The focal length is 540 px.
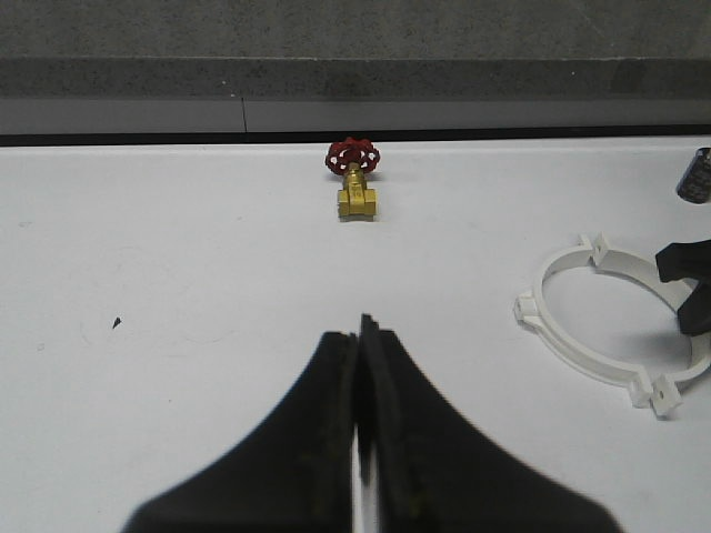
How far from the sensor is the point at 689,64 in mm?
542

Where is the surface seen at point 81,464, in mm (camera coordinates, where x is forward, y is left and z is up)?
(331, 166, -134)

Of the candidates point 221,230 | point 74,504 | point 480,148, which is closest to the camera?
point 74,504

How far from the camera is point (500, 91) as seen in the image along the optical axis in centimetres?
54.3

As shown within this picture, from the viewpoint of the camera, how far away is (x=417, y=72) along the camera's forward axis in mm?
524

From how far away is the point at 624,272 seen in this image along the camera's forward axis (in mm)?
453

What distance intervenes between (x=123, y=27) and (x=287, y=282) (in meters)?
0.311

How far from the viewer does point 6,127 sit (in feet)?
1.810

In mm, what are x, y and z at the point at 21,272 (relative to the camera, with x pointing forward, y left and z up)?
(439, 267, -25)

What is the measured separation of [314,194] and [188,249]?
12.8 centimetres

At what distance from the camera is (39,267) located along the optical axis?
1.457 feet

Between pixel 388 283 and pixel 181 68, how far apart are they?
0.910 feet

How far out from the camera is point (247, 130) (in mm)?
579

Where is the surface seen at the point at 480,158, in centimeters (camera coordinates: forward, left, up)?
(56.6, -12.9, 8.7)

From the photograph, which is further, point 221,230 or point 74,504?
point 221,230

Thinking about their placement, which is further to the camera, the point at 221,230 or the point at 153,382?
the point at 221,230

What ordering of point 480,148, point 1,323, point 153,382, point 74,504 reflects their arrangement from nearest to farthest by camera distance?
point 74,504
point 153,382
point 1,323
point 480,148

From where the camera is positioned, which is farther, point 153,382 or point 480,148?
point 480,148

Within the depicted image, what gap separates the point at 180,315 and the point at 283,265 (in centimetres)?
9.0

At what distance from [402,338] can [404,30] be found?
0.321m

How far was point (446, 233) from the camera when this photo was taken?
1.595 feet

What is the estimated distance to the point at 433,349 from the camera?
15.67 inches

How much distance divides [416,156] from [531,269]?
0.179m
